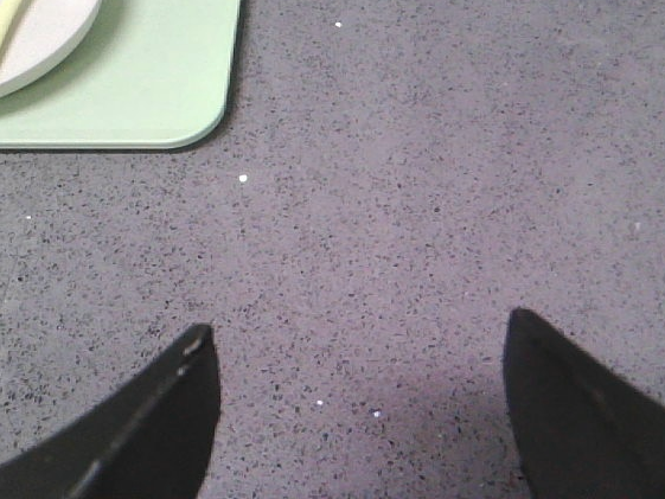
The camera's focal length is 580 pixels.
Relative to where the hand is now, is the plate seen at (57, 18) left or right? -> Left.
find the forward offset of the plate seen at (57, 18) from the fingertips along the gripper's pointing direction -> 0.342 metres.
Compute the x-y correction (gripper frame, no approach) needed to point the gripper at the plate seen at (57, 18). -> 0.219 metres to the left, then 0.045 metres up.
